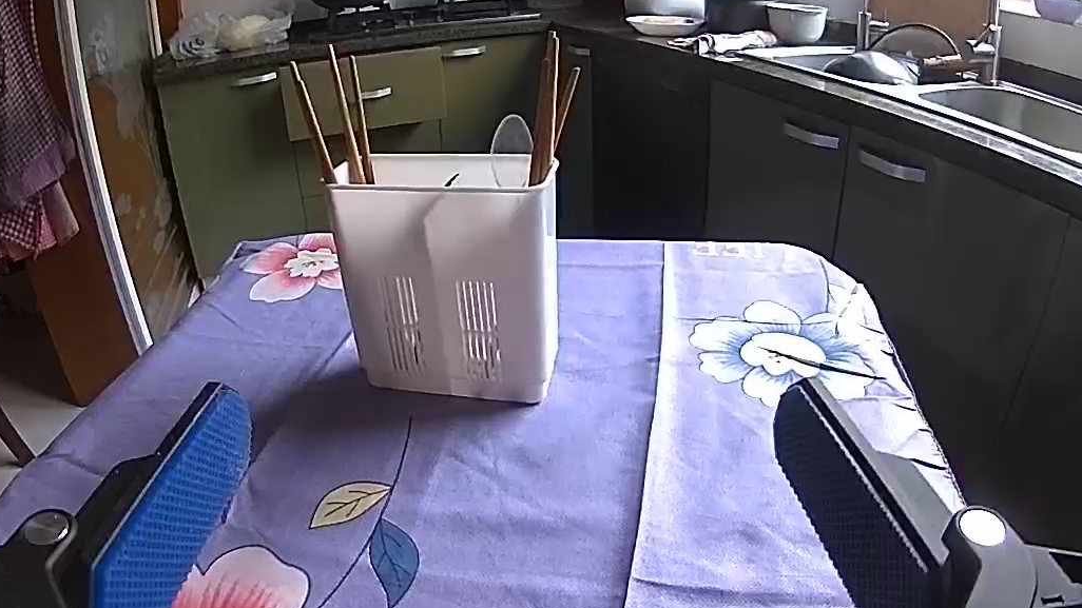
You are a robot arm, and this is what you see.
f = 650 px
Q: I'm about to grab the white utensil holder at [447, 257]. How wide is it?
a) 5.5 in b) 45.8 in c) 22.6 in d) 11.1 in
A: a
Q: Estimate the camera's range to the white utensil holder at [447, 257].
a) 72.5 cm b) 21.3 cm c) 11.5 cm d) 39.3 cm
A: d
